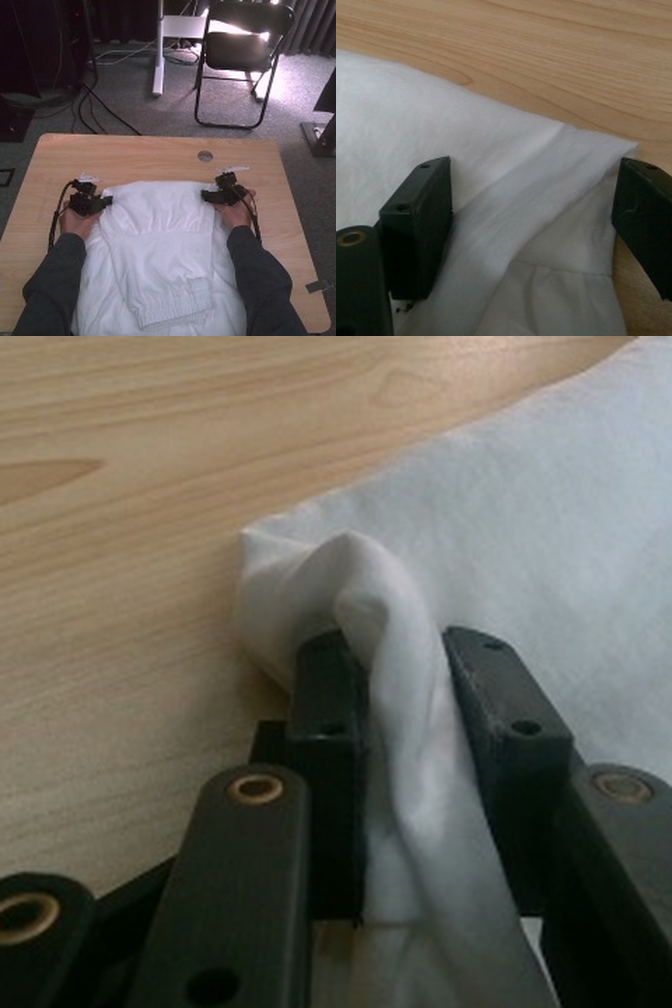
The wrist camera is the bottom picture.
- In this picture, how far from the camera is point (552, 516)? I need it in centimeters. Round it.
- It's about 12 cm away.
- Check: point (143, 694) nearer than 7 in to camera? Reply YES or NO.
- YES.
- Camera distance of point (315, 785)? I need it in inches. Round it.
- Point (315, 785) sits about 3 in away.
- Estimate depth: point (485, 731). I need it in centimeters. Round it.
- The depth is 8 cm.
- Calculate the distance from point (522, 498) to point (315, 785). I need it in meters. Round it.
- It comes to 0.07 m.
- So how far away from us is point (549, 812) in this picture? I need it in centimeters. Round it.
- It's roughly 8 cm from the lens.
